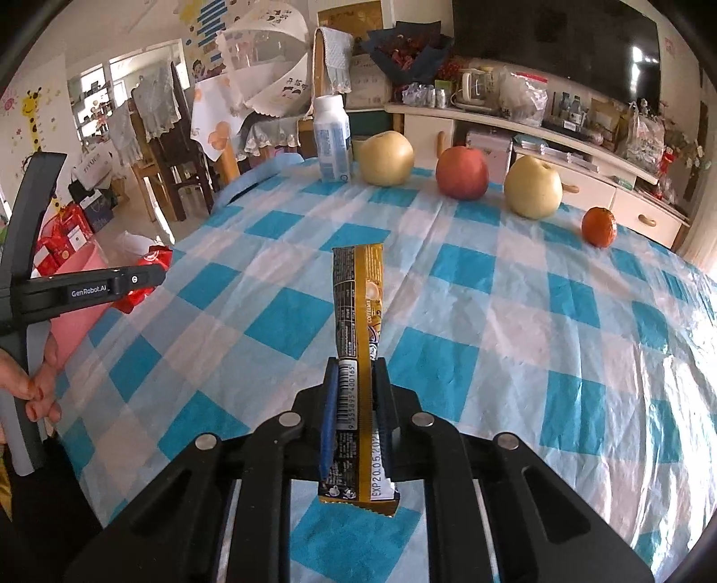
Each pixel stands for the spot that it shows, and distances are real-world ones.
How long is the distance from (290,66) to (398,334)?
1.551 metres

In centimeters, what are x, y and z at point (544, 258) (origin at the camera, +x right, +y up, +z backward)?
(18.8, 4.0, -23.7)

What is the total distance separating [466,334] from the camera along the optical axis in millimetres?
185

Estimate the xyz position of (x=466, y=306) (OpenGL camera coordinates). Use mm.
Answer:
(81, -7, -203)

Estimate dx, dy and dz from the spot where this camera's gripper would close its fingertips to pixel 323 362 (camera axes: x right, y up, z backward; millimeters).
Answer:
(-26, -7, -49)

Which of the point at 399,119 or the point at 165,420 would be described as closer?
the point at 165,420

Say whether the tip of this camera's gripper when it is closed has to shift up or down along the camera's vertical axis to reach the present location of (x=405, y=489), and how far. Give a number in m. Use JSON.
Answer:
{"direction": "down", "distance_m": 0.064}

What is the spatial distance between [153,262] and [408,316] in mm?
217

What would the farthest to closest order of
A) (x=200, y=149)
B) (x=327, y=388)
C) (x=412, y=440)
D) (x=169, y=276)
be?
(x=200, y=149)
(x=169, y=276)
(x=327, y=388)
(x=412, y=440)

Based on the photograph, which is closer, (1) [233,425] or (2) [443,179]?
(1) [233,425]

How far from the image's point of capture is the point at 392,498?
0.283ft

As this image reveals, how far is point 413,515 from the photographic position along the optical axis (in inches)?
4.19

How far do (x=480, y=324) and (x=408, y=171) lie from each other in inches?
10.01

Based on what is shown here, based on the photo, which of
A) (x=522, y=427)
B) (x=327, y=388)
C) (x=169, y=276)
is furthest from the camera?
(x=169, y=276)

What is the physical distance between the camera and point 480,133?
3.305 ft

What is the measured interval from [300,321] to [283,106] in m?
1.349

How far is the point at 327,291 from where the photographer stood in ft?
0.742

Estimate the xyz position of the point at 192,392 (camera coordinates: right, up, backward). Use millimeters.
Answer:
(-121, -68, -163)

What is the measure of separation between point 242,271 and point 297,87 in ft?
4.037

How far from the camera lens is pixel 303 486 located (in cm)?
12.1

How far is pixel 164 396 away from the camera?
15.9 cm

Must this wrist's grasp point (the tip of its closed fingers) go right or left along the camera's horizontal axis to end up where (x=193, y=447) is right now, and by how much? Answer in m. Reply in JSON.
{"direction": "left", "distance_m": 0.047}

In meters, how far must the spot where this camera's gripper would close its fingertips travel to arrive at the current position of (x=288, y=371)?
0.069

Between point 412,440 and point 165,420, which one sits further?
point 165,420

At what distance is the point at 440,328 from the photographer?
0.191 metres

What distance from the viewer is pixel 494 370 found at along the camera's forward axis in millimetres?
162

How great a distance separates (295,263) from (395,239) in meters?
0.101
